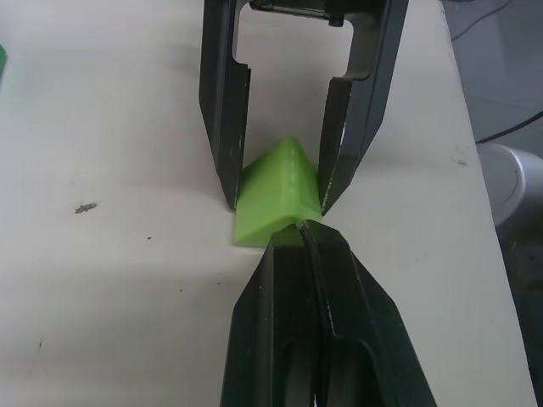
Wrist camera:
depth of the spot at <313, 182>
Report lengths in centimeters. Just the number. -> 11.8
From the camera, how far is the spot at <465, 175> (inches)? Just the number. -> 5.7
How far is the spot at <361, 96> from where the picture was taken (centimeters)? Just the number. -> 10.0
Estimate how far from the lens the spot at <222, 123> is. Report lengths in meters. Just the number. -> 0.100
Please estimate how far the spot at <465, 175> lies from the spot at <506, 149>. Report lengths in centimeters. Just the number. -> 19.2
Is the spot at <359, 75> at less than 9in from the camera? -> yep
